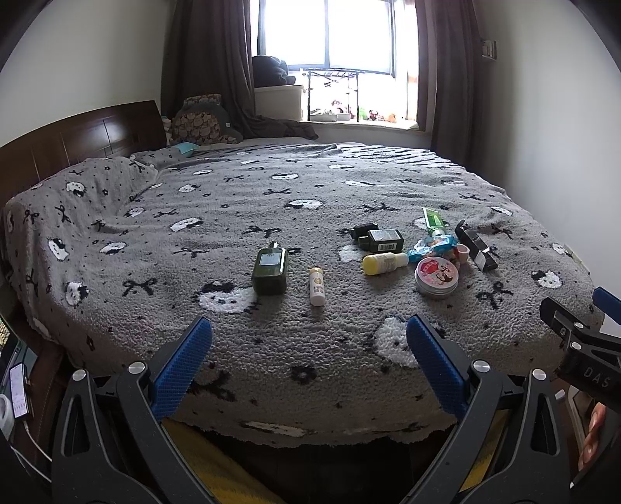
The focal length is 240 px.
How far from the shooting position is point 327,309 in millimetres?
309

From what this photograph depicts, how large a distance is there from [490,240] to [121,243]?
903 millimetres

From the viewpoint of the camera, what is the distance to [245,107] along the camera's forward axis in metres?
1.50

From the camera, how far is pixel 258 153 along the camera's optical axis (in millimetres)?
1152

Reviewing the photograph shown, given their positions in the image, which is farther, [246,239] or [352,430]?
[246,239]

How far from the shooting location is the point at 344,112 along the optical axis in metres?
2.08

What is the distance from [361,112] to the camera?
218.7cm

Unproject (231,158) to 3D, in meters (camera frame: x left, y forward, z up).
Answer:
(0.404, 1.103, 0.463)

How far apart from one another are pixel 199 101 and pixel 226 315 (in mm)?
1818

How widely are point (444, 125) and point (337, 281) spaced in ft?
5.80

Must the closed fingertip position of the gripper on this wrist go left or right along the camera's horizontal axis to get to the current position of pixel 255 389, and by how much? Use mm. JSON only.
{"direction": "left", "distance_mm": 65}

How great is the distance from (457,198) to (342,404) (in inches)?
26.76

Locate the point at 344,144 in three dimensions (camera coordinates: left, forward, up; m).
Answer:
(-0.209, 1.401, 0.666)

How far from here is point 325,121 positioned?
65.09 inches

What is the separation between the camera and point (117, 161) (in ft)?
2.32

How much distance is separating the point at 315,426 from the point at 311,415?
0.04 m

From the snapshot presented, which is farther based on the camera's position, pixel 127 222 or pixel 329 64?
pixel 329 64

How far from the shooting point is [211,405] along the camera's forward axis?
24.4 cm

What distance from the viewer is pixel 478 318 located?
27.1 centimetres

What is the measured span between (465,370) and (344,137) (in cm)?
188.7

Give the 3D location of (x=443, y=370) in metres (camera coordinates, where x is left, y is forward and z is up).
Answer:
(-0.051, 0.074, -0.047)

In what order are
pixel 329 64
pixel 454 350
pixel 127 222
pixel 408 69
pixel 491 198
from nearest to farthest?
pixel 454 350 < pixel 127 222 < pixel 491 198 < pixel 408 69 < pixel 329 64

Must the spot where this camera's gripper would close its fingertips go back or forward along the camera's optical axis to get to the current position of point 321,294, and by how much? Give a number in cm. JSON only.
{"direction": "forward", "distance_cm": 17.9}

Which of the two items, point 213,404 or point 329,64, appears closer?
point 213,404

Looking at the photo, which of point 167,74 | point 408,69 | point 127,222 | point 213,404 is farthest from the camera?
point 408,69

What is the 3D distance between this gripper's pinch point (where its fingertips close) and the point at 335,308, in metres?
0.19

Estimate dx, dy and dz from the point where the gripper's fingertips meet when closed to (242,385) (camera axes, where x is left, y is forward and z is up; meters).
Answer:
(0.081, 0.110, -0.125)
